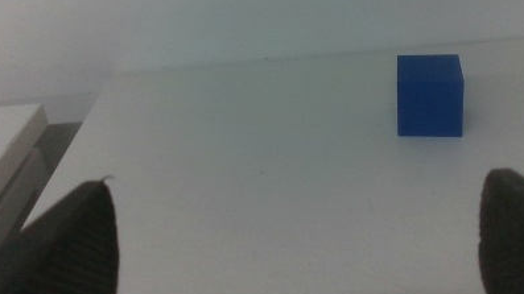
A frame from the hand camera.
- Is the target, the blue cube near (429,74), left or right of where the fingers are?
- Going by the photo, right.
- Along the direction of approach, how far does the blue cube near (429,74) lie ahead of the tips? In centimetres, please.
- Approx. 34.0 cm.
